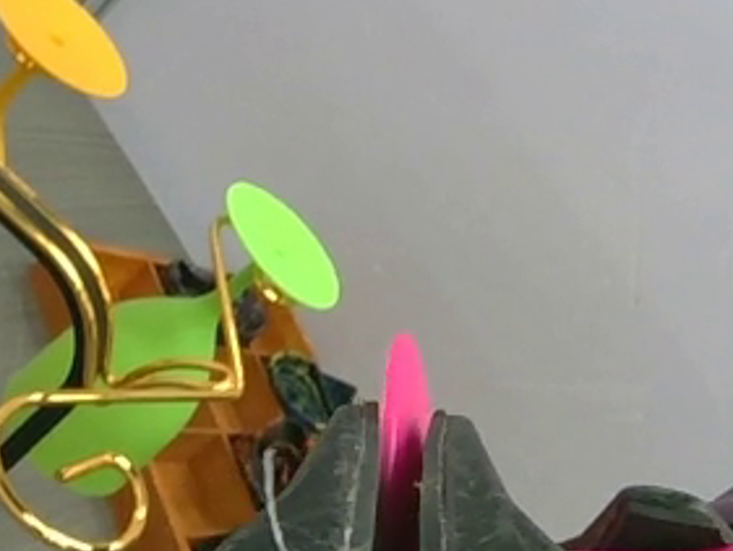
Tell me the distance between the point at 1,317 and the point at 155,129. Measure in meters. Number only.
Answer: 0.376
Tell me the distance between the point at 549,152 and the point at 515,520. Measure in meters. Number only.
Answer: 0.820
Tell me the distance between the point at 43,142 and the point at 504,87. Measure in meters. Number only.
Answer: 0.421
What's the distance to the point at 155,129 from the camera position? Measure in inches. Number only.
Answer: 42.7
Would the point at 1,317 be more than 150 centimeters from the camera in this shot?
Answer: No.
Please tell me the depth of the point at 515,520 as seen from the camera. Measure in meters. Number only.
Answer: 0.100
